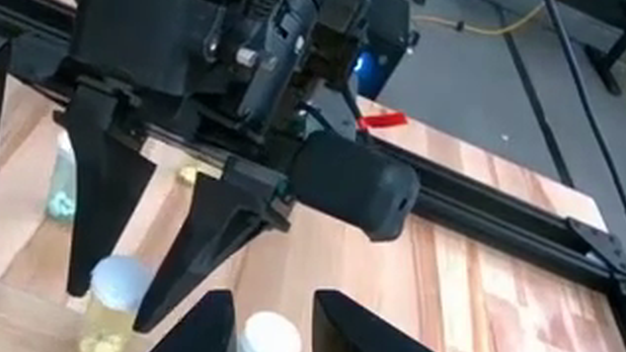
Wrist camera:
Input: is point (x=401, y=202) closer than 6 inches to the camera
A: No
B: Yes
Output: A
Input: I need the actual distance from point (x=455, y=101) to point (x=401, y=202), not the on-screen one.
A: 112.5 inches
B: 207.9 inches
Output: A
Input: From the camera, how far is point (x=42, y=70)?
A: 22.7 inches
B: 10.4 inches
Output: B
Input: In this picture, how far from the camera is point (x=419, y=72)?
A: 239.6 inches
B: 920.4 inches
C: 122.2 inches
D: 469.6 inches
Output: C
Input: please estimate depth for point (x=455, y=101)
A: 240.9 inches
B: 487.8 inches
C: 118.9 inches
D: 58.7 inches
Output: C
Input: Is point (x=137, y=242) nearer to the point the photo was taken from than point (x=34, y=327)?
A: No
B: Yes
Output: A
